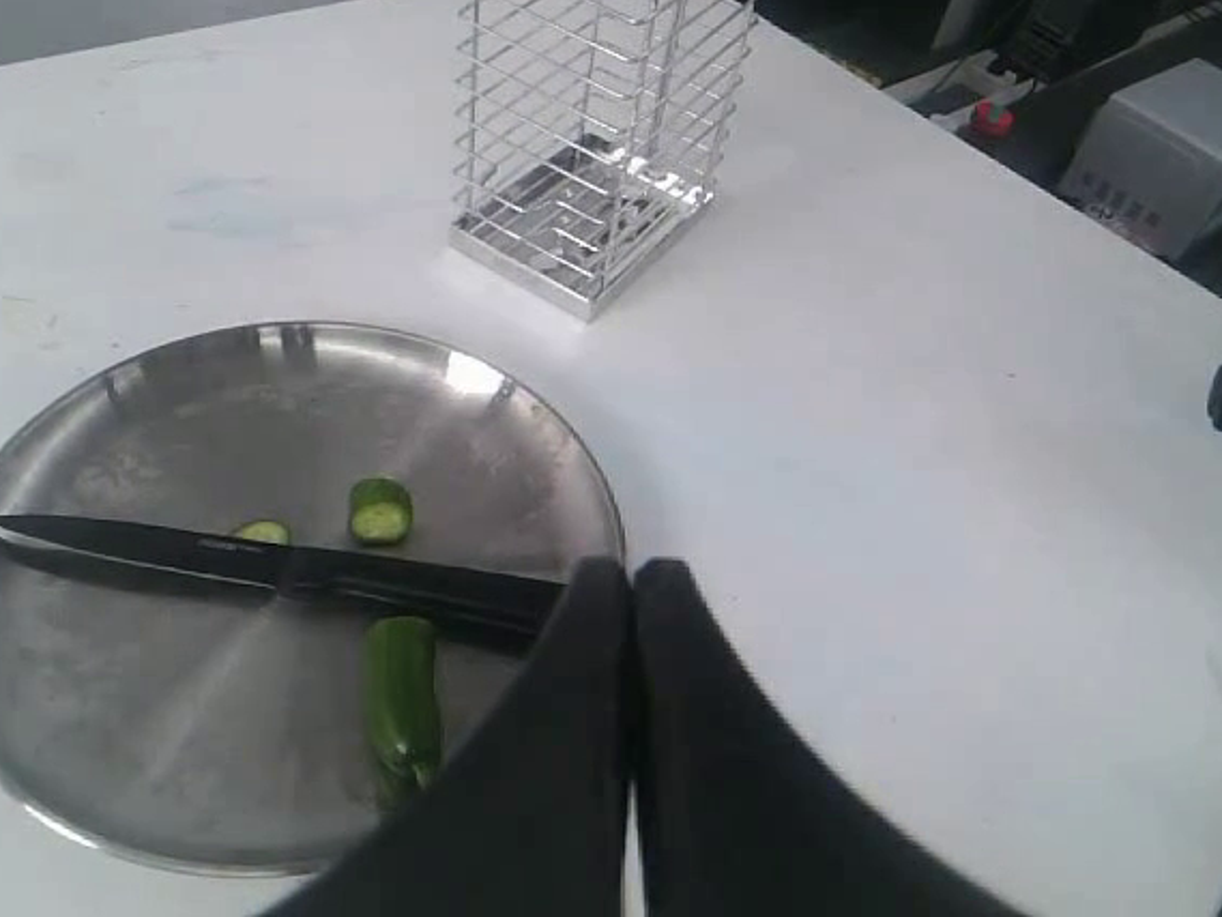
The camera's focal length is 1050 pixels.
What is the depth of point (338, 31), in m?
0.81
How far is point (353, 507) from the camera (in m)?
0.45
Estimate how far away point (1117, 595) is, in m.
0.50
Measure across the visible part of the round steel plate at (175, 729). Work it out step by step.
Real span ≈ 25.9 cm
Edge pixels: (30, 808), (453, 351)
Span in pixels = √((453 − 30)² + (808 − 351)²) = 623 px
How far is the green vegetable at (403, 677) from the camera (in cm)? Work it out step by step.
Real span ≈ 5.7 cm
Edge pixels: (403, 617), (403, 778)
Span in pixels = 778 − 617 = 161 px
Depth = focal length × real span ÷ span in pixels = 1050 × 5.7 ÷ 161 = 37.2 cm
